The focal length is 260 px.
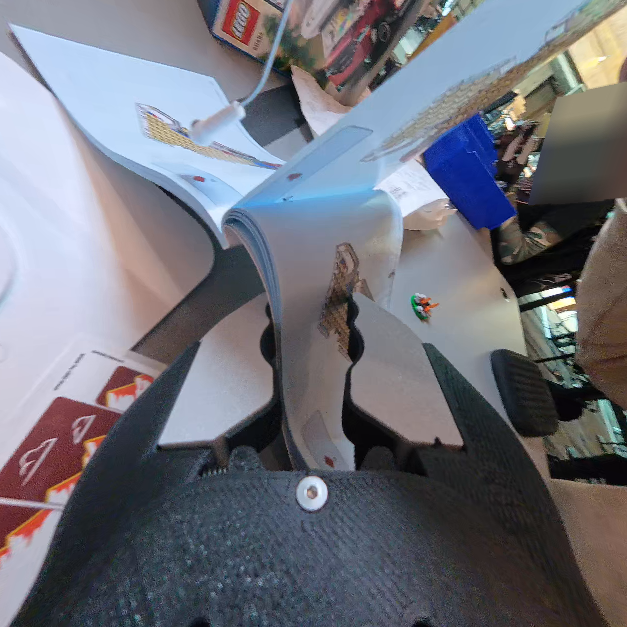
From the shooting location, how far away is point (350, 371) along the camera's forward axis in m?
0.082

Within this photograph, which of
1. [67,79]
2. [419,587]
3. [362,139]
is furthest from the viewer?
[67,79]

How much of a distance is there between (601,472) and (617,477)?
0.326 ft

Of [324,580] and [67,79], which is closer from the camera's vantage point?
[324,580]

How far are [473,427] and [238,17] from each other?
38.7cm

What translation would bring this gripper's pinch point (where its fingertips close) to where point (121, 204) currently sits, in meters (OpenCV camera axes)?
(-0.105, -0.051, 0.001)

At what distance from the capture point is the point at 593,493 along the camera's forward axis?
0.354 metres

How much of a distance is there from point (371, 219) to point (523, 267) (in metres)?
1.271

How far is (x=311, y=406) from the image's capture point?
0.481 feet

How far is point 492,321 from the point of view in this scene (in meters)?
0.471

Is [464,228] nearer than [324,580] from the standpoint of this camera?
No

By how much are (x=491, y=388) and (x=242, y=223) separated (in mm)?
404

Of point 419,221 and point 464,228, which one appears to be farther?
point 464,228

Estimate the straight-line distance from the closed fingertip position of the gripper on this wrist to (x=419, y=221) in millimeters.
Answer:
309

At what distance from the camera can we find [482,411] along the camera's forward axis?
70mm

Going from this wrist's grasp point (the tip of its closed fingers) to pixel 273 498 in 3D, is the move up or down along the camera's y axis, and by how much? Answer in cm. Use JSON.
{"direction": "down", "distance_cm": 4.3}

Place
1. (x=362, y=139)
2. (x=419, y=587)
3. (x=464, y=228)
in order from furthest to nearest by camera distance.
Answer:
1. (x=464, y=228)
2. (x=362, y=139)
3. (x=419, y=587)

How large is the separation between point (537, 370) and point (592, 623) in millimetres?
543

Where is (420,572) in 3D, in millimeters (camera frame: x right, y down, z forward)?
(17, 40, 41)

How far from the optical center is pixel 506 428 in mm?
66

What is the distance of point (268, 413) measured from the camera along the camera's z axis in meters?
0.071

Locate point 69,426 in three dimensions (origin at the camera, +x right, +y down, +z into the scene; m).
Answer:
(-0.096, 0.044, 0.103)

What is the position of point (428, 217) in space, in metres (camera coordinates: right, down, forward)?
(0.170, -0.142, 0.388)

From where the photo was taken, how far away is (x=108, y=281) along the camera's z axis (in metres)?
0.128

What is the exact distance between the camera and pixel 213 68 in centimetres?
24.5

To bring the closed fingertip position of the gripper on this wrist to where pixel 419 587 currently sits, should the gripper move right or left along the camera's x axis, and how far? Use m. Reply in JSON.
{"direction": "right", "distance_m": 0.016}

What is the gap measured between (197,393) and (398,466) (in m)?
0.057
